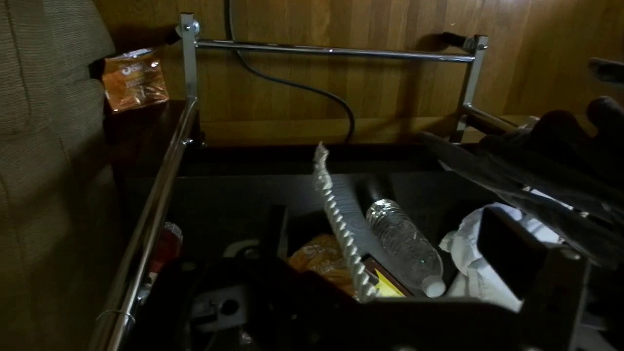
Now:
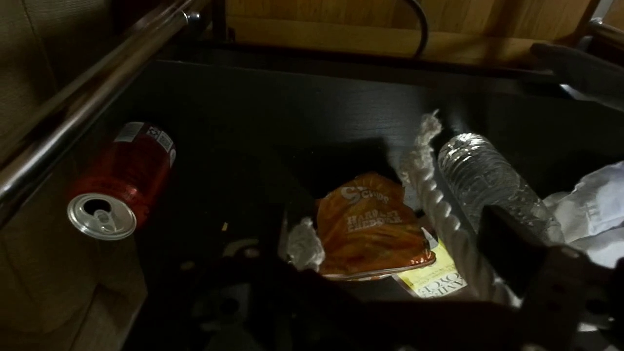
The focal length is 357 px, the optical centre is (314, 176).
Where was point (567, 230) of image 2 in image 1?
[462, 258]
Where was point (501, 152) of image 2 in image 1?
[404, 210]
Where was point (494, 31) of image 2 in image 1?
[402, 114]
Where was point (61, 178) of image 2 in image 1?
[81, 269]
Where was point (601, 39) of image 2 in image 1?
[472, 117]
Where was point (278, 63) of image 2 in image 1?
[251, 168]
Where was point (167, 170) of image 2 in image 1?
[180, 249]
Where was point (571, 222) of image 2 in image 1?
[463, 251]
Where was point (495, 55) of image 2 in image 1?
[407, 130]
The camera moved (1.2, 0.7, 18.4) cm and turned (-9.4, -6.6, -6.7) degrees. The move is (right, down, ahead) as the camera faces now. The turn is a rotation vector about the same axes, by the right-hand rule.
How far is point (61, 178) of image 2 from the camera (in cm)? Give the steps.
Same point in image 1: (81, 269)
Lens distortion: small
Corrected for the turn = (81, 269) rotated by (9.4, 6.6, 6.7) degrees = (135, 182)
Parallax in x = 135 - 61 = 74 px
Pixels from centre = 135 - 314 = -179 px
Depth = (focal length * move right - pixels from centre * move ahead) / parallax = (357 * 1.2 - (-179) * 18.4) / 74 = (428.4 - (-3293.6)) / 74 = 3722 / 74 = 50.3 cm
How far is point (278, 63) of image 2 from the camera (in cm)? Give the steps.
Same point in image 1: (251, 168)
Lens distortion: small
Corrected for the turn = (251, 168) rotated by (9.4, 6.6, 6.7) degrees = (297, 104)
Parallax in y = 104 - 63 = 41 px
Pixels from centre = 104 - 176 = -72 px
Depth = (focal length * move down - pixels from centre * move ahead) / parallax = (357 * 0.7 - (-72) * 18.4) / 41 = (249.9 - (-1324.8)) / 41 = 1574.7 / 41 = 38.4 cm
